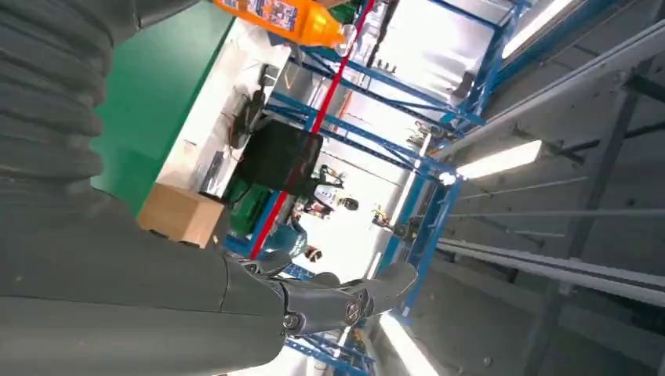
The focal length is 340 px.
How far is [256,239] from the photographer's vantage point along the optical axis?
2606 millimetres

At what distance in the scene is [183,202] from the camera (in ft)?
2.615

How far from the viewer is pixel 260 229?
2616 millimetres
